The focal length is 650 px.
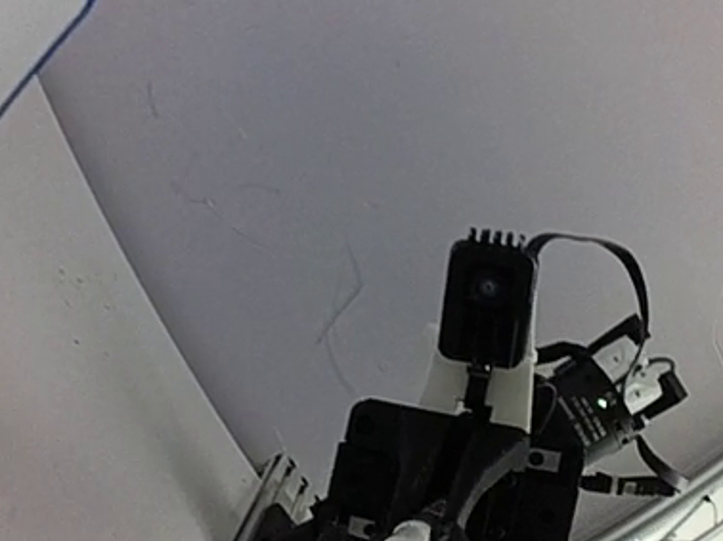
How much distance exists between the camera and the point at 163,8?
0.75m

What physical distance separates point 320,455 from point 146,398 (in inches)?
9.77

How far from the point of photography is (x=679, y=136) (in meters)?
0.70

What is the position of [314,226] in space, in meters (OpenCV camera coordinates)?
(-0.054, -0.051, 0.750)

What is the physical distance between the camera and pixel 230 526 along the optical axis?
602mm

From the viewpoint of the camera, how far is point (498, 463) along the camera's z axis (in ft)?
0.72

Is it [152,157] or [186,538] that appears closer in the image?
[186,538]

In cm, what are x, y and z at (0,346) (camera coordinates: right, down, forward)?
(-26.4, 6.0, 42.7)

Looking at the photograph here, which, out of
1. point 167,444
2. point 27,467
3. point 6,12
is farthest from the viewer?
point 167,444

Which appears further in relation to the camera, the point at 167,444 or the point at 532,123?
the point at 532,123

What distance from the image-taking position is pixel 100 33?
76.3 cm

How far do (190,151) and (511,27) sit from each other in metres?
0.41

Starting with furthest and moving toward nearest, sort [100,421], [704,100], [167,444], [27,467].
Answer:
[704,100] > [167,444] > [100,421] > [27,467]

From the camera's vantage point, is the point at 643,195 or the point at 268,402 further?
the point at 268,402

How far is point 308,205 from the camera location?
75.0cm

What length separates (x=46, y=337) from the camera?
19.38 inches

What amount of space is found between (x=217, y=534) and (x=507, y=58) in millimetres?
600

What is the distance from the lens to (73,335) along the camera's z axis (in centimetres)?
53.4

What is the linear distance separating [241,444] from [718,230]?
2.069 feet

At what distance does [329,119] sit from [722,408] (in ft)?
1.96

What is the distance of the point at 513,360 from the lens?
0.25 metres

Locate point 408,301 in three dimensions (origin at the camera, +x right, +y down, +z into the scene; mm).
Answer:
(54, 35, 746)

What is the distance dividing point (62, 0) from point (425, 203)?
512 mm
